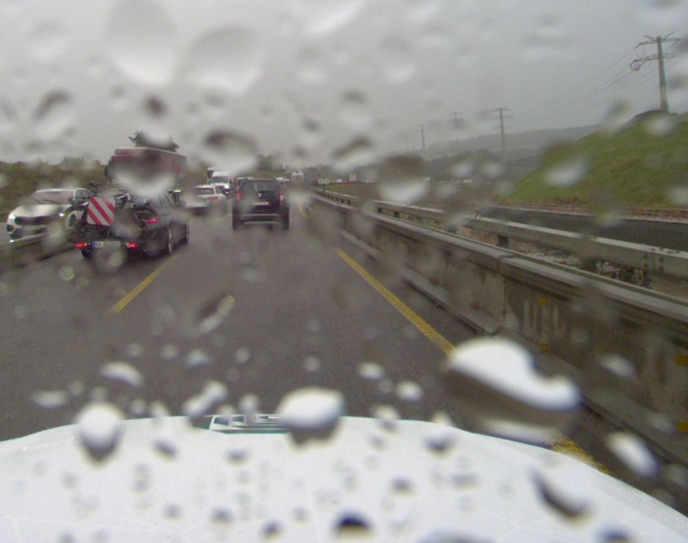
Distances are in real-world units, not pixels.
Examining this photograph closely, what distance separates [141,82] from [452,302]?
6657mm

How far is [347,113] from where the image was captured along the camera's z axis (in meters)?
30.4

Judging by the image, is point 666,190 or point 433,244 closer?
point 433,244

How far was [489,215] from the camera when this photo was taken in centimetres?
813

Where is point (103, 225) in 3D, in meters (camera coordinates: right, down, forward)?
(-4.28, -0.75, 10.55)

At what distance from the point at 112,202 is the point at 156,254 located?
1200 millimetres

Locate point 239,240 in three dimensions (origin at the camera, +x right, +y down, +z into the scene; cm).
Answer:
(-277, -75, 1580)

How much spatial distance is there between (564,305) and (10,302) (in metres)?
8.93

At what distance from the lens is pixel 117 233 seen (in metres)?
10.7

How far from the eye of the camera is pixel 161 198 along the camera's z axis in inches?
426

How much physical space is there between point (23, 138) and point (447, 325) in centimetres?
761

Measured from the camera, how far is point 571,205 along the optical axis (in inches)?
204

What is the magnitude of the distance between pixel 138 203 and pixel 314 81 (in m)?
21.0

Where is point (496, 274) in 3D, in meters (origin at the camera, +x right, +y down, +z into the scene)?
(1.28, 0.00, 6.02)

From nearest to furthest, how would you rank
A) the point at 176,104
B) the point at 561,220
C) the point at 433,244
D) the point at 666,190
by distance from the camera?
the point at 561,220
the point at 433,244
the point at 176,104
the point at 666,190

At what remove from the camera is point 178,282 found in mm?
10882

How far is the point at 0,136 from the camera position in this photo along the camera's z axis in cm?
960

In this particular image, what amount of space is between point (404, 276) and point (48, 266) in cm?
599

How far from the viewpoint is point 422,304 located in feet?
25.7

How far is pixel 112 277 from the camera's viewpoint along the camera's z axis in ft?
34.8

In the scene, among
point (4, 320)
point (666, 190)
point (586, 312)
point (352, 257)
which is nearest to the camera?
point (586, 312)

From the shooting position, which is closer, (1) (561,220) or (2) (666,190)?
(1) (561,220)
